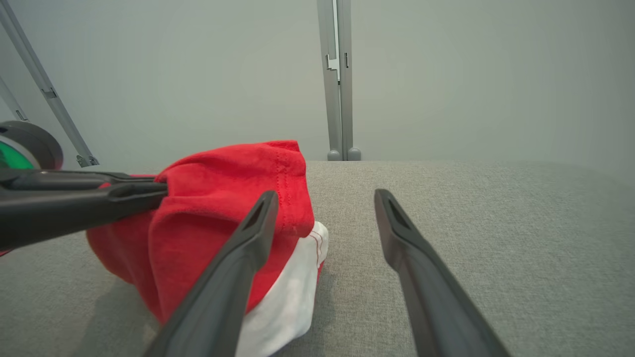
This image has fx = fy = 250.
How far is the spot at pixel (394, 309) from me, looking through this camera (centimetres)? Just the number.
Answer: 17.7
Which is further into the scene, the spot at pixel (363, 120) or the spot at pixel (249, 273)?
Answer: spot at pixel (363, 120)
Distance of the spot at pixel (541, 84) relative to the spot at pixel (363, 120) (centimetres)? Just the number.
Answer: 40.8
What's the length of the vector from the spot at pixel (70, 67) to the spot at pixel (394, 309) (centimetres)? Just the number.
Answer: 110.4
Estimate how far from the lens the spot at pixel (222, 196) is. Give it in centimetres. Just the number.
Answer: 12.5
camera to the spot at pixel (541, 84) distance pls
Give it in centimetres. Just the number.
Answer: 54.4
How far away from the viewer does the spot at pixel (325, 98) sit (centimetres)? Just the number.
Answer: 64.6
